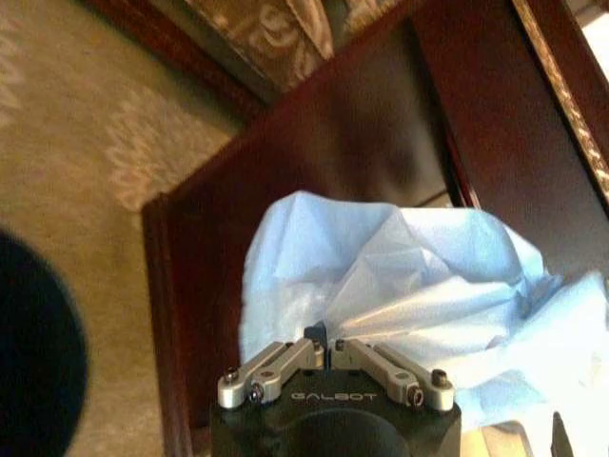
So how far away from us is the surface at (220, 130) in this picture (m)?
Answer: It's about 1.092 m away.
Of the surface at (377, 72) and the surface at (259, 92), which one is farther from the camera?
Answer: The surface at (259, 92) is further.
Find the distance between the surface at (246, 45) and the camera. Give it in m.
Answer: Somewhere near 0.809 m.
The surface at (548, 223) is it farther from camera than the surface at (273, 134)? Yes or no?
Answer: No.
Tell me the distance between the surface at (259, 92) and the surface at (377, 72). Give it in m.
Answer: Roughly 0.664 m.
